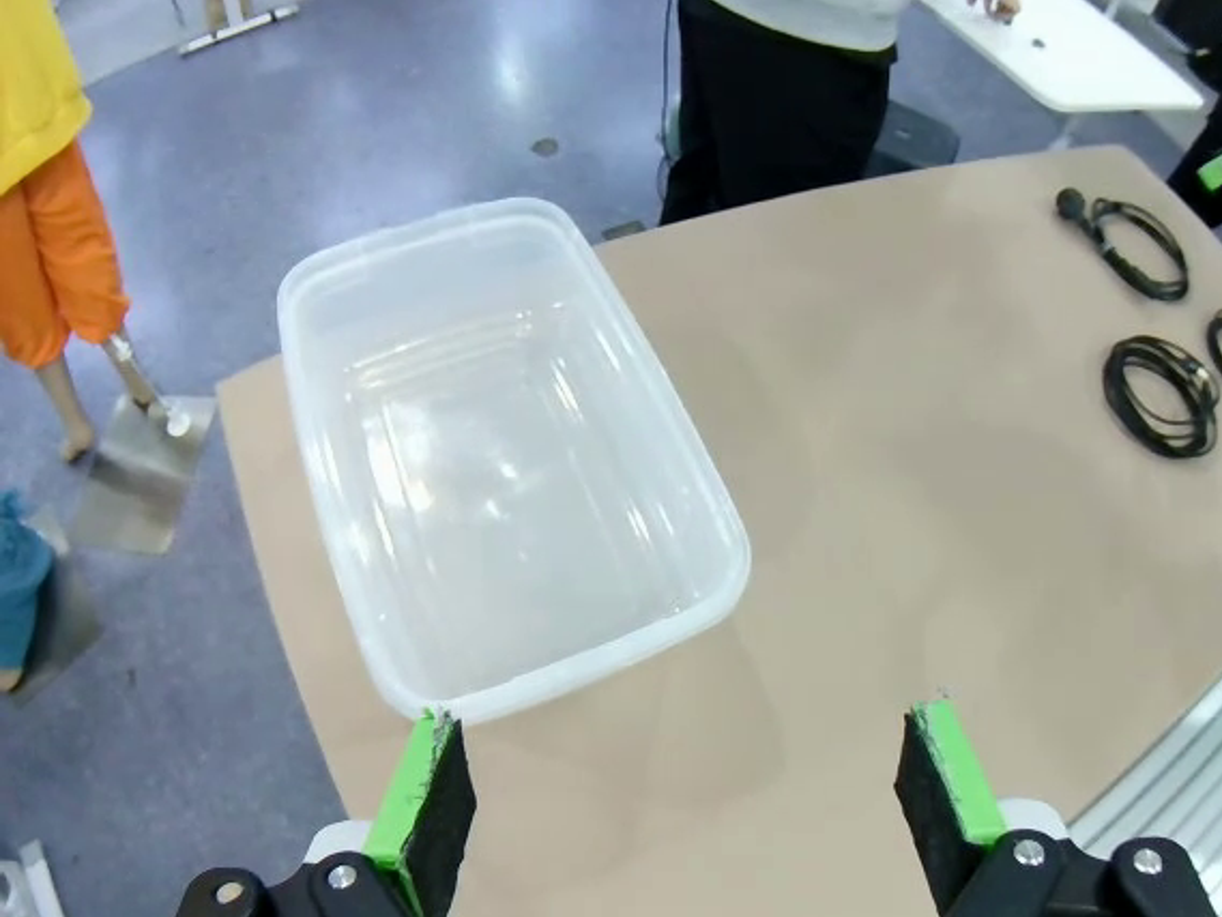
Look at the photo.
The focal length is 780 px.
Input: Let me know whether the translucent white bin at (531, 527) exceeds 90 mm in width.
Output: yes
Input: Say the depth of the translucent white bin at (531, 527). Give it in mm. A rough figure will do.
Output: 516 mm
